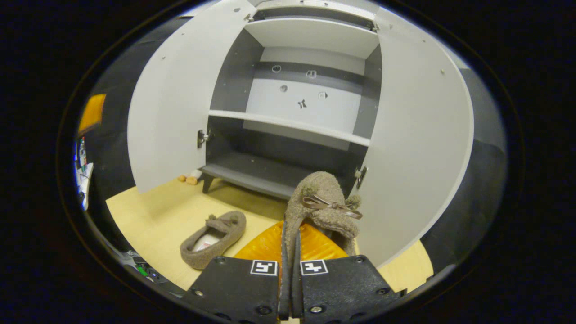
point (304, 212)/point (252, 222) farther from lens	Point (252, 222).
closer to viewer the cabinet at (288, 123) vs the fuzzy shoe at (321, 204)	The fuzzy shoe.
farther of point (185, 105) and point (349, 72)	Point (349, 72).
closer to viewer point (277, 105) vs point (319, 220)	Point (319, 220).
